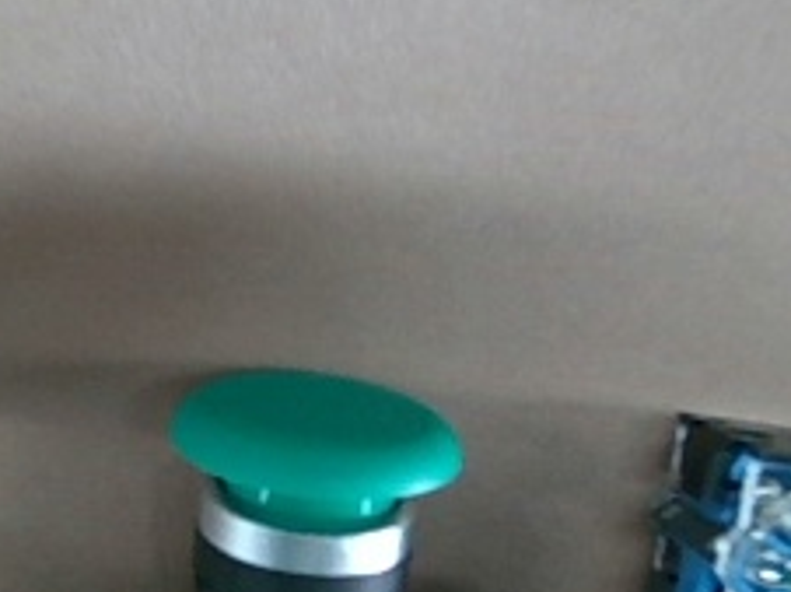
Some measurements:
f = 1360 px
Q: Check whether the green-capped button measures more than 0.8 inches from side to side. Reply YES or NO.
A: YES.
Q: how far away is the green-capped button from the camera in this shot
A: 7 inches.
